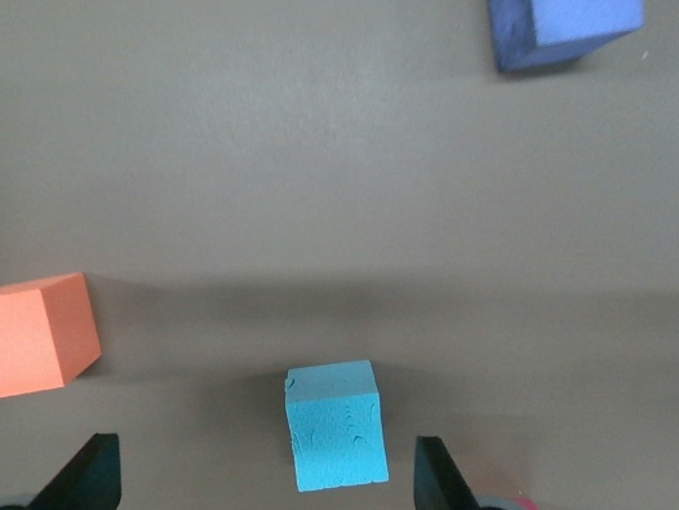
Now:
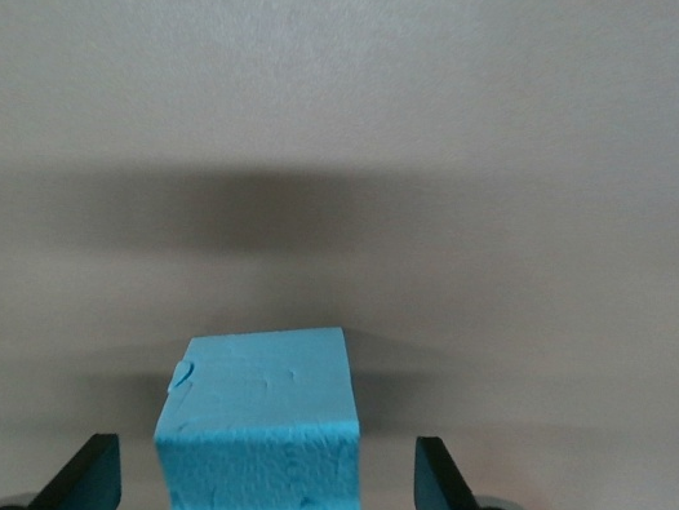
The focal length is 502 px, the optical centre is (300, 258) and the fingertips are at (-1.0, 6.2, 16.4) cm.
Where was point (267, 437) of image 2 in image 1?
[337, 403]
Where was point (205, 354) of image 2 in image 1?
[299, 375]
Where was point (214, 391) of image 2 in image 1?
[308, 388]
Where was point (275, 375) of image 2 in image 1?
[337, 381]
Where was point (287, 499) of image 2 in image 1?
[347, 436]
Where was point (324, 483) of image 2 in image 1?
[365, 426]
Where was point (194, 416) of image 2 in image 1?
[302, 396]
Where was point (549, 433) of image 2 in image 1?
[497, 419]
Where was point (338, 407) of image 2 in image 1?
[370, 389]
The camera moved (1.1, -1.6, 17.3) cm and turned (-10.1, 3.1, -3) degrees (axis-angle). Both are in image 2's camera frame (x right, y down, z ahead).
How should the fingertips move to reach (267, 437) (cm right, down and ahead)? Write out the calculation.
In image 1: (337, 403)
Lens distortion: small
Corrected for the turn = (337, 403) rotated by (10.1, -3.1, 3) degrees = (304, 312)
Parallax in y = 312 - 437 = -125 px
Pixels from centre = 312 - 258 = 54 px
Depth = (focal length * move down - pixels from centre * move ahead) / parallax = (502 * (-1.6) - 54 * 17.3) / (-125) = (-803.2 - 934.2) / (-125) = -1737.4 / (-125) = 13.9 cm
Right of the camera = (x - centre x) * depth / focal length = (267 - 300) * 13.9 / 502 = -0.9 cm
Down from the camera = (y - centre y) * depth / focal length = (437 - 258) * 13.9 / 502 = 5.0 cm
Offset = (right, down, depth) - fingertips = (-0.9, 5.0, 13.9) - (-1.0, 6.2, 16.4) = (0.1, -1.2, -2.5) cm
If I closed now, would that point be between the fingertips? maybe
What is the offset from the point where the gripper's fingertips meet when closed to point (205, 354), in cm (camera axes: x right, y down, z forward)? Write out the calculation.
In image 1: (299, 375)
Lens distortion: small
Corrected for the turn = (299, 375) rotated by (10.1, -3.1, 3) degrees = (268, 284)
Parallax in y = 284 - 354 = -70 px
Pixels from centre = 284 - 258 = 26 px
Depth = (focal length * move down - pixels from centre * move ahead) / parallax = (502 * (-1.6) - 26 * 17.3) / (-70) = (-803.2 - 449.8) / (-70) = -1253 / (-70) = 17.9 cm
Right of the camera = (x - centre x) * depth / focal length = (205 - 300) * 17.9 / 502 = -3.4 cm
Down from the camera = (y - centre y) * depth / focal length = (354 - 258) * 17.9 / 502 = 3.4 cm
Offset = (right, down, depth) - fingertips = (-3.4, 3.4, 17.9) - (-1.0, 6.2, 16.4) = (-2.4, -2.8, 1.5) cm
If I closed now, would that point be between the fingertips? no
